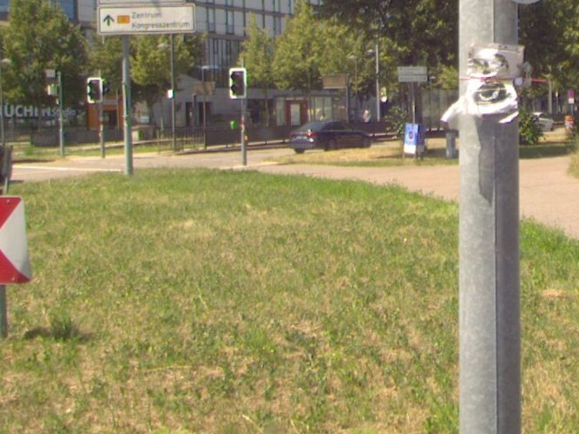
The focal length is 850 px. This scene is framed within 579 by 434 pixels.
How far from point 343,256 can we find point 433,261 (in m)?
1.09

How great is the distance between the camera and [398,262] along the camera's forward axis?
778 centimetres

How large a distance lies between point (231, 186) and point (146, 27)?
5.63 m

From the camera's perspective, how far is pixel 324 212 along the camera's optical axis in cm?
1253

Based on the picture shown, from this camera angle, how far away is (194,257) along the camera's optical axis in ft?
28.3

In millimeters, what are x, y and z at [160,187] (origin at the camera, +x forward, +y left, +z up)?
(18792, 2719, 641)

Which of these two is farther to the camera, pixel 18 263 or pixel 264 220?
pixel 264 220

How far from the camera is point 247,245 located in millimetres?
9474

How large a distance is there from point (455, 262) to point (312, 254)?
1.59 m

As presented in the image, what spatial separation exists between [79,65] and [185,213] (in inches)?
1957

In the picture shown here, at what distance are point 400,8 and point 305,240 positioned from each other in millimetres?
20156

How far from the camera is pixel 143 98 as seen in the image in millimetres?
71886

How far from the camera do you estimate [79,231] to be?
1084 cm

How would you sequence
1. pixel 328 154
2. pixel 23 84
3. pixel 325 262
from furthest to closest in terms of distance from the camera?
pixel 23 84 > pixel 328 154 > pixel 325 262

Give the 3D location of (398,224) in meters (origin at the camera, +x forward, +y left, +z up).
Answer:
(10.35, -1.34, -0.09)

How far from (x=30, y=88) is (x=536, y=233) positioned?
5511 centimetres

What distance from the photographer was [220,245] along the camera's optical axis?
9.51 meters

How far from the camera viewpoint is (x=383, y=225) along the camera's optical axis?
10574mm

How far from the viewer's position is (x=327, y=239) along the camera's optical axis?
974 cm

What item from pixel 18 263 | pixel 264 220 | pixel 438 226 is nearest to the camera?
pixel 18 263

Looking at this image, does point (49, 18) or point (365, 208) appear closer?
point (365, 208)

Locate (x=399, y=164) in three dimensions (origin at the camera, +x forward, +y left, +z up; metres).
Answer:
(26.11, -3.42, 1.55)

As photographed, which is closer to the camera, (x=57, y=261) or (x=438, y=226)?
(x=57, y=261)
